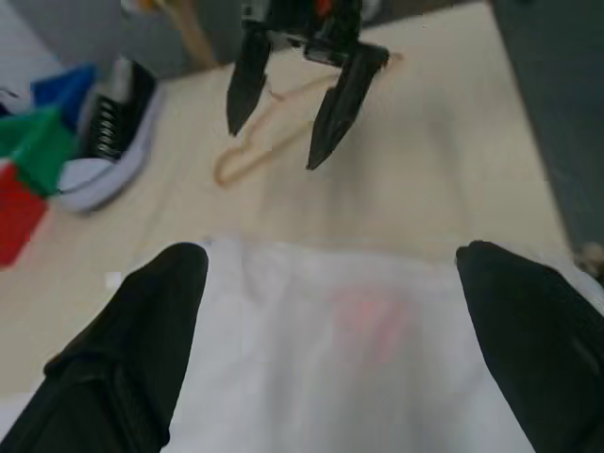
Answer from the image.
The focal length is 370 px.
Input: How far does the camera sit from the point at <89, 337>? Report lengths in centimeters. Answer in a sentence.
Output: The point at <89, 337> is at a depth of 6.2 cm.
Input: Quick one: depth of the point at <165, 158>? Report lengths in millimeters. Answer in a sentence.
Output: Along the camera's viewing axis, the point at <165, 158> is 476 mm out.
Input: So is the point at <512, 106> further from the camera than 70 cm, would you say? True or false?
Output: false
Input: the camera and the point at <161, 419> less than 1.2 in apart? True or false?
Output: false
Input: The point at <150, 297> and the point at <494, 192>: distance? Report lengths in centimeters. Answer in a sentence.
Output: The 3D distance between the point at <150, 297> and the point at <494, 192> comes to 28.3 cm.
